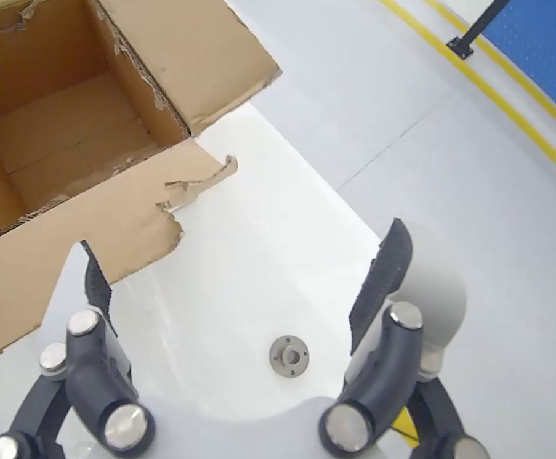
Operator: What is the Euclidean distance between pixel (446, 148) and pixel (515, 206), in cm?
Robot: That's roughly 39.4 cm.
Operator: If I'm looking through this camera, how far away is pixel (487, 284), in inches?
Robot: Pixel (487, 284) sits about 49.2 in away.
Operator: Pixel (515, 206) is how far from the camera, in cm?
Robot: Roughly 138.1 cm.
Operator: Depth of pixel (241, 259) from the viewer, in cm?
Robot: 44.5 cm, roughly.
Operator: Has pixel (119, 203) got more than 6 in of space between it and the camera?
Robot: yes
